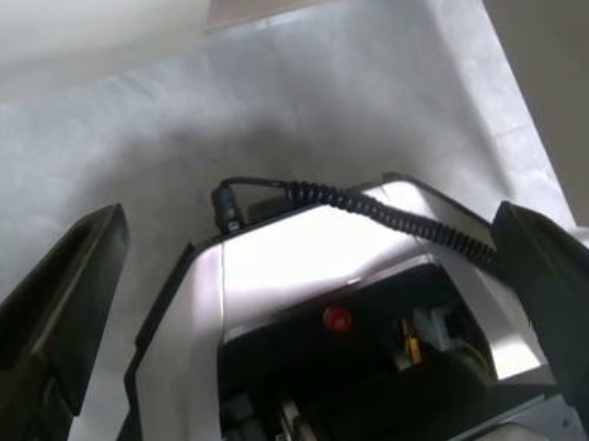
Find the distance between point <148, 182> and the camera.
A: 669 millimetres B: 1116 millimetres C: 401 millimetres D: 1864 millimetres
A: 669 millimetres
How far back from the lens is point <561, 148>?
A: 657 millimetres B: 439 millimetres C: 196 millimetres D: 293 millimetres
A: 657 millimetres
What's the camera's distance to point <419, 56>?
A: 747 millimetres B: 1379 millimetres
A: 747 millimetres
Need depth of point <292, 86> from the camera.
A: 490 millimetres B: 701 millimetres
B: 701 millimetres
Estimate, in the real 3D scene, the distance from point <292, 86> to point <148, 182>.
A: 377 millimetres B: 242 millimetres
B: 242 millimetres
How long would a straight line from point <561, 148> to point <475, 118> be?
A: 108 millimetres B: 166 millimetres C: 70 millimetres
B: 166 millimetres
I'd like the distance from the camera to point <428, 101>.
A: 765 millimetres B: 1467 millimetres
A: 765 millimetres
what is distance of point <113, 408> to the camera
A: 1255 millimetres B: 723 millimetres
B: 723 millimetres
